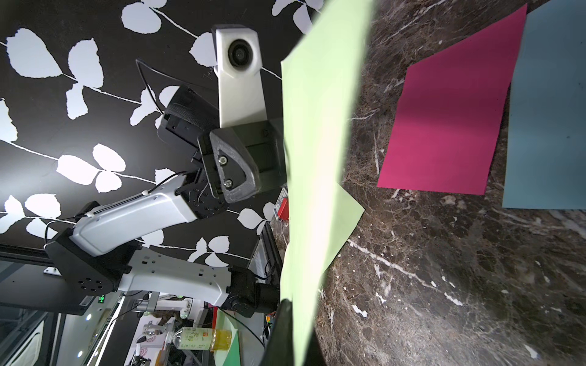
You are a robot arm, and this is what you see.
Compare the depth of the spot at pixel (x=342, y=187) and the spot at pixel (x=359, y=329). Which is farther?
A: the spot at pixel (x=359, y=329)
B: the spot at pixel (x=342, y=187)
B
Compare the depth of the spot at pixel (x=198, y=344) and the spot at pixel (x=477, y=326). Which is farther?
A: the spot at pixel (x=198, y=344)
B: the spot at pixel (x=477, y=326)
A
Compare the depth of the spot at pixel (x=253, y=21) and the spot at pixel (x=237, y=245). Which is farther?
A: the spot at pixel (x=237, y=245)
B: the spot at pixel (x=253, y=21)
A
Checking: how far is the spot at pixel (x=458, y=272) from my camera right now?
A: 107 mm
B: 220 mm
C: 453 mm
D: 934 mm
B
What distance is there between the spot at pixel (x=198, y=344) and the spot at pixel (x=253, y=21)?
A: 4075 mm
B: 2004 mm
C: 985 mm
C
